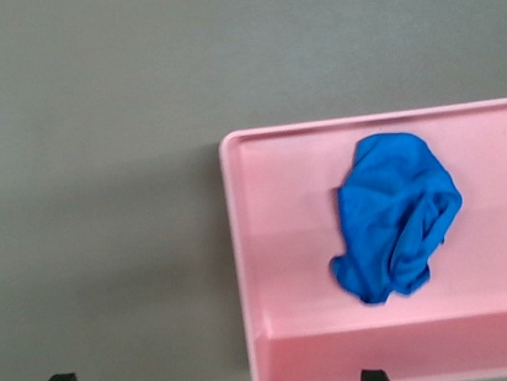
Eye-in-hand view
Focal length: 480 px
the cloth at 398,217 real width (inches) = 4.3
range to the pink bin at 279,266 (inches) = 19.7
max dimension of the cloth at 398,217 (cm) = 16.5
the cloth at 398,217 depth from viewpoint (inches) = 17.8
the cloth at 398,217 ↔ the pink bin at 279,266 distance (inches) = 5.2
